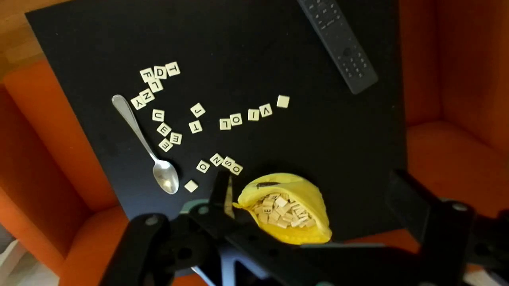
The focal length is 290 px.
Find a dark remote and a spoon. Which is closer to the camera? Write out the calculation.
Dark remote: at (352, 62), depth ≈ 44.8 cm
Spoon: at (165, 172), depth ≈ 52.2 cm
Comparison: 44.8 < 52.2
Answer: dark remote
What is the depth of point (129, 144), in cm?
51.0
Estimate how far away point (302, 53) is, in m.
0.460
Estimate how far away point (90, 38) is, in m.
0.442
